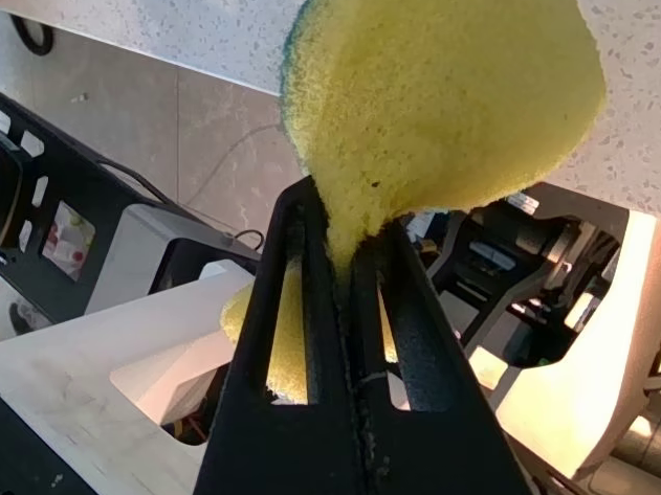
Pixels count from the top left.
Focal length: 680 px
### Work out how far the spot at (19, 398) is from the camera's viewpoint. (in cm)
28.5 centimeters

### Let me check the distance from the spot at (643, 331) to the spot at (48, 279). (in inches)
32.0 inches

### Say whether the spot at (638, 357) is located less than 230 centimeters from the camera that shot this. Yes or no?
Yes

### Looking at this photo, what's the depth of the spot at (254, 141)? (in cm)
158.9 centimeters

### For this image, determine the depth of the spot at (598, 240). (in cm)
108.9 centimeters

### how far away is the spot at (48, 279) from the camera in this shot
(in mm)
587 millimeters

